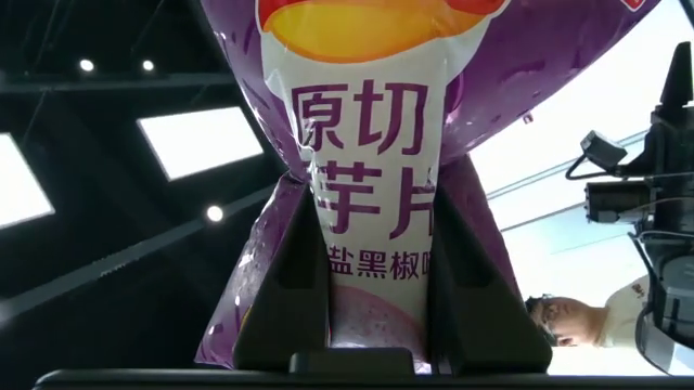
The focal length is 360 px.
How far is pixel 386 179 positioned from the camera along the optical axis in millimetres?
78

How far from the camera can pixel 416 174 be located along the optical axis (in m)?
0.077

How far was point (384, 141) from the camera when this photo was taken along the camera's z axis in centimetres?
7.5

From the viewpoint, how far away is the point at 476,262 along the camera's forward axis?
0.268ft

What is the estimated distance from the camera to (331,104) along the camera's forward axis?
76 mm

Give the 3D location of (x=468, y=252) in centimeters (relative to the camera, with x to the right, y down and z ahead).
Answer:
(2.9, 1.4, 8.4)

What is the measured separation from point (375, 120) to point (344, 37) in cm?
1.8

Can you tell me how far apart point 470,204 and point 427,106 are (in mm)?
46

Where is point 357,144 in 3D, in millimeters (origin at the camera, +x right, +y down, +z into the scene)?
(2, -11, 76)

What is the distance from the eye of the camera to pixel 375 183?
0.256 feet

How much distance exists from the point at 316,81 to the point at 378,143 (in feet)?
0.063

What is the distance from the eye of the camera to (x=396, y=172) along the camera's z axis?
7.7 centimetres

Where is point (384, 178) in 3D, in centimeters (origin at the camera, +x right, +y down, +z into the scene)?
(0.8, -0.4, 7.7)

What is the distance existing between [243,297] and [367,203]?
0.064 metres

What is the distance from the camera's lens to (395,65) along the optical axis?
73mm

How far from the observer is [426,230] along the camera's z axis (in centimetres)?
8.1
